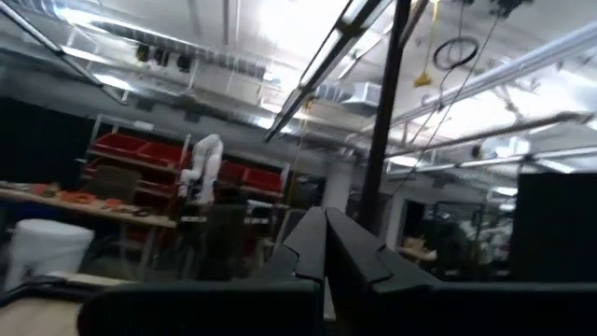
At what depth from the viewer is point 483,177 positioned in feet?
17.244

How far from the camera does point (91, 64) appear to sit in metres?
4.321

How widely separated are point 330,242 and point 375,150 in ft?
2.471

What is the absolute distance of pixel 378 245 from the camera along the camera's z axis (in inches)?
2.94

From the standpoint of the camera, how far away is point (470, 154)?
498.5 centimetres

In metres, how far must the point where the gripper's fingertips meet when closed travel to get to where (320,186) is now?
5.081

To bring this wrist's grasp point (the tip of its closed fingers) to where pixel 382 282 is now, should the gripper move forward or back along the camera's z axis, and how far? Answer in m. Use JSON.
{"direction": "back", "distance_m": 0.051}

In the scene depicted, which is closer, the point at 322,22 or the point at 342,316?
the point at 342,316

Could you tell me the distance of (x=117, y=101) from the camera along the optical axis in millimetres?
4451

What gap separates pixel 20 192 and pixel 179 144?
2.184 meters

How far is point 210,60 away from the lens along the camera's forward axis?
3.926 m

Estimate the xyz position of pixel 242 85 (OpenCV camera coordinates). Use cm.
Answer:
(-85.4, -127.0, 448.5)

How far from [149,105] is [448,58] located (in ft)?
13.590

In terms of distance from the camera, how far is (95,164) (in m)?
3.727

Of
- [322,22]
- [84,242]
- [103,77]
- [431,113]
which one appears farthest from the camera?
[103,77]

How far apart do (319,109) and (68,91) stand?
367.1 centimetres

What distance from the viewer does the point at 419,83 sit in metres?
3.688

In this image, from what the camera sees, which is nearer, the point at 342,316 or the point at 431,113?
the point at 342,316

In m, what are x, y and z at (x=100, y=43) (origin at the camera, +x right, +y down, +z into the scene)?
(-2.818, -1.794, 4.208)

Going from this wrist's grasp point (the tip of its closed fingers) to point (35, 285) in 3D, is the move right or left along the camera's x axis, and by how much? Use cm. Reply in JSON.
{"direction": "left", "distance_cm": 57.9}

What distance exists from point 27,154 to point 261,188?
114.58 inches

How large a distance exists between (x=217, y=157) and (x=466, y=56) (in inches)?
107.18

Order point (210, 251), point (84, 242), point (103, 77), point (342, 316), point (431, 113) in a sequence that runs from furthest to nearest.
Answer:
1. point (103, 77)
2. point (431, 113)
3. point (84, 242)
4. point (210, 251)
5. point (342, 316)

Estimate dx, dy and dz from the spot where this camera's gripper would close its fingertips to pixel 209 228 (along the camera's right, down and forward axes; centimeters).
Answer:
(-18.1, 8.9, 45.8)

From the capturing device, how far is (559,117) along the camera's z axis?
3.545m

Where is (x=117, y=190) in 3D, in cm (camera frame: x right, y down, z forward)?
(-197.1, 21.4, 322.5)

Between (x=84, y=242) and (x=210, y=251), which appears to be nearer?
(x=210, y=251)
